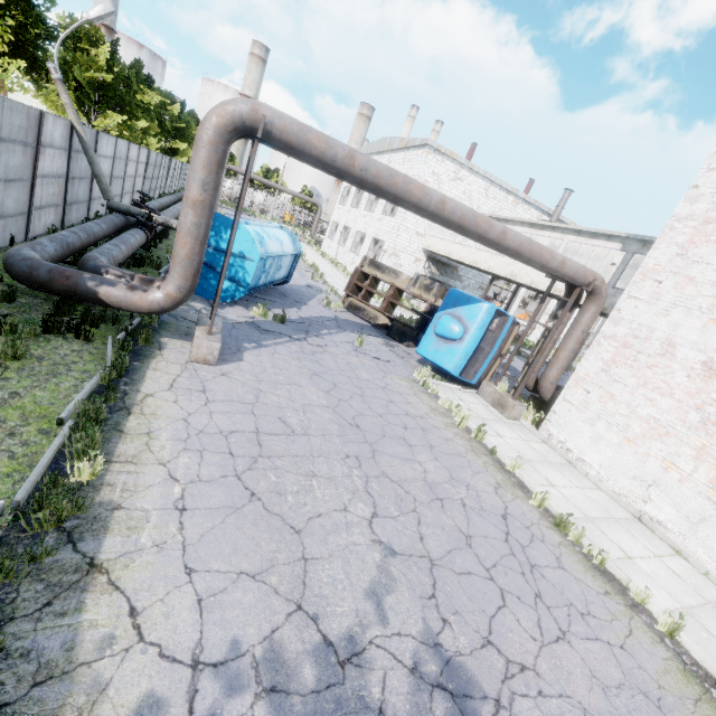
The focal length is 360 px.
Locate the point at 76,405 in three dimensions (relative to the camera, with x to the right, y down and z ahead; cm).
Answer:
(-422, 71, 537)

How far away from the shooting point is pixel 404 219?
89.4ft

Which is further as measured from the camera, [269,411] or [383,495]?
[269,411]

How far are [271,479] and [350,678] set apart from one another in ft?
8.97

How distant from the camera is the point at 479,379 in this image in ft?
45.0

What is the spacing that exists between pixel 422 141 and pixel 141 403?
88.6 feet

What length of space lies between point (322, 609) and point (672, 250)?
469 inches

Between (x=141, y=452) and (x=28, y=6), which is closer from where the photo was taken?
(x=141, y=452)

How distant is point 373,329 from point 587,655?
44.5 ft

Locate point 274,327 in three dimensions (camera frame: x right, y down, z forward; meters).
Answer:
(-2.79, -1.03, 11.98)

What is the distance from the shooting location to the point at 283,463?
19.7ft

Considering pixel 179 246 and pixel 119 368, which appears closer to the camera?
pixel 119 368

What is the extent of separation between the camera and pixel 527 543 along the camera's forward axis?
6465mm

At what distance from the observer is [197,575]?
3.87m

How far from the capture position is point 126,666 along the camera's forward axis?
118 inches

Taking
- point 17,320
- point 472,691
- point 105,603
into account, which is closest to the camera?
point 105,603

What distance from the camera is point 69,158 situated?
41.5 feet

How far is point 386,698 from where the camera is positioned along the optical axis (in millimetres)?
3465

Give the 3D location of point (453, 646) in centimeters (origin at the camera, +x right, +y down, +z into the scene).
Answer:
(112, 338, 420)

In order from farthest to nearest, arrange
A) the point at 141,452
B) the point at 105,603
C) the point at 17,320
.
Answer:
1. the point at 17,320
2. the point at 141,452
3. the point at 105,603

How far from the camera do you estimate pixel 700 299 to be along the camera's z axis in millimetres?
8852

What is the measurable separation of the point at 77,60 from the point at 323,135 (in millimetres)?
24747

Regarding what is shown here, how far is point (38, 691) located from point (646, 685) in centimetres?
669
